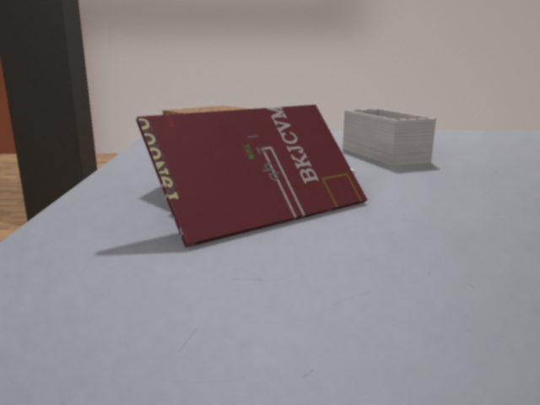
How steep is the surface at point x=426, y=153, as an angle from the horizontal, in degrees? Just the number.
90
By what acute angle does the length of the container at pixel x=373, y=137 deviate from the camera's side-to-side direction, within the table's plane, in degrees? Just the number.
70
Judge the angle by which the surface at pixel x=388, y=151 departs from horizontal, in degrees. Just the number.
90
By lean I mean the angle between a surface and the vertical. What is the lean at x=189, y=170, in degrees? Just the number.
43
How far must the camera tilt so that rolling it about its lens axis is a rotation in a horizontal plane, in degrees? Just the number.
73
